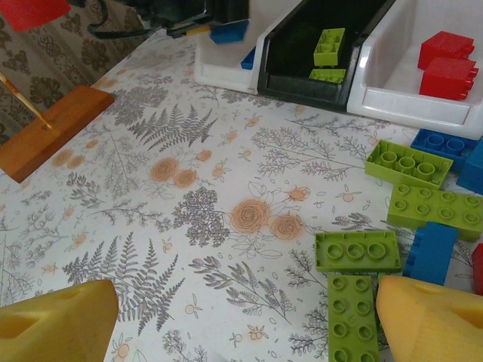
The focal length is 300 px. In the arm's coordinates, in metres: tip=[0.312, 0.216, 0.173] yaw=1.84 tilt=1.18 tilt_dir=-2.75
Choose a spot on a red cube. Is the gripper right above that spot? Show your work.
Red cube: pixel (447, 44)
Where the gripper would land: below the picture
Error right in the picture ≈ 0.201 m
Error up in the picture ≈ 0.284 m
Picture right, in the arm's axes = (cos(yaw), sin(yaw)) = (cos(1.84), sin(1.84)) = (-0.266, 0.964)
Picture up, in the arm's axes = (-sin(yaw), cos(yaw)) = (-0.964, -0.266)
Move = error right × picture right + error up × picture up = 0.201 × (-0.266, 0.964) + 0.284 × (-0.964, -0.266) = (-0.327, 0.118) m
Target = tip + move = (0.312, 0.216) + (-0.327, 0.118) = (-0.015, 0.334) m
Distance to move = √((-0.327)² + 0.118²) = 0.348 m
Lined up (within 0.02 m)? 0.348 ≥ 0.02, so no
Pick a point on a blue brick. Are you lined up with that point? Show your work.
Blue brick: pixel (432, 249)
Where the gripper would land: below the picture
Error right in the picture ≈ 0.098 m
Error up in the picture ≈ 0.062 m
Picture right, in the arm's axes = (cos(yaw), sin(yaw)) = (cos(1.84), sin(1.84)) = (-0.266, 0.964)
Picture up, in the arm's axes = (-sin(yaw), cos(yaw)) = (-0.964, -0.266)
Move = error right × picture right + error up × picture up = 0.098 × (-0.266, 0.964) + 0.062 × (-0.964, -0.266) = (-0.086, 0.078) m
Target = tip + move = (0.312, 0.216) + (-0.086, 0.078) = (0.226, 0.294) m
Distance to move = √((-0.086)² + 0.078²) = 0.116 m
Lined up (within 0.02 m)? 0.116 ≥ 0.02, so no
